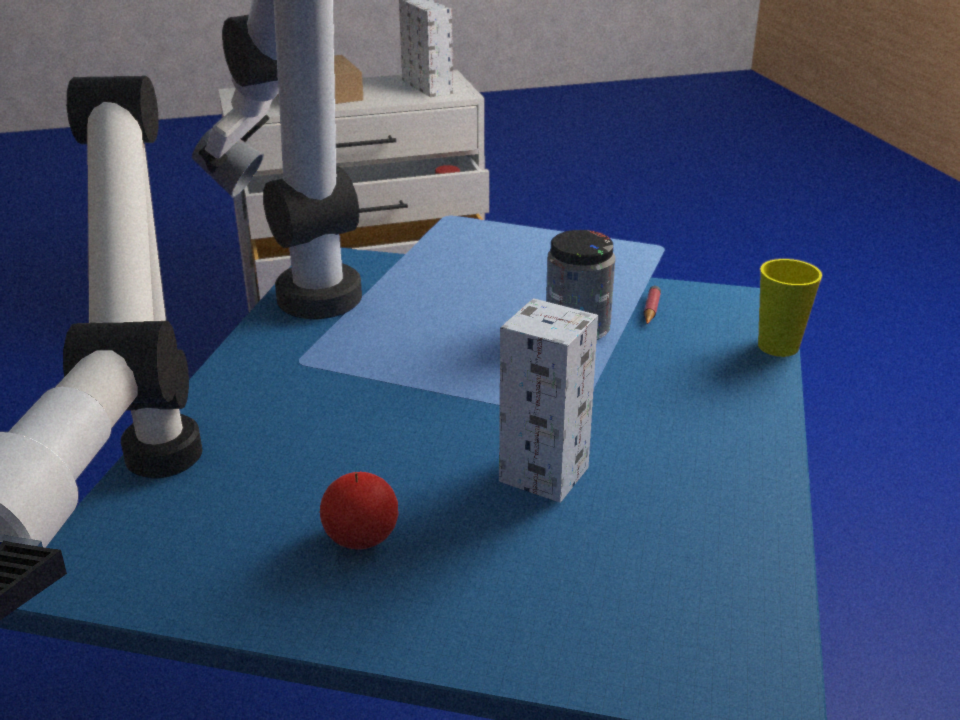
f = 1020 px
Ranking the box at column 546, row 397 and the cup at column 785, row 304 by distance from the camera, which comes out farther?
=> The cup
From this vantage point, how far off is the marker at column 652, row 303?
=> 1.39 metres
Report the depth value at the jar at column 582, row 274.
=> 1.27 metres
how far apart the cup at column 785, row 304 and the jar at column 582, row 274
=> 0.25 metres
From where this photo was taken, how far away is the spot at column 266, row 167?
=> 2.45 metres
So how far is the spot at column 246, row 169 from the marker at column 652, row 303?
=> 0.69 metres
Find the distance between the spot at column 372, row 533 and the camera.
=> 0.96 metres
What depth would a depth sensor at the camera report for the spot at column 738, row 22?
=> 4.97 metres
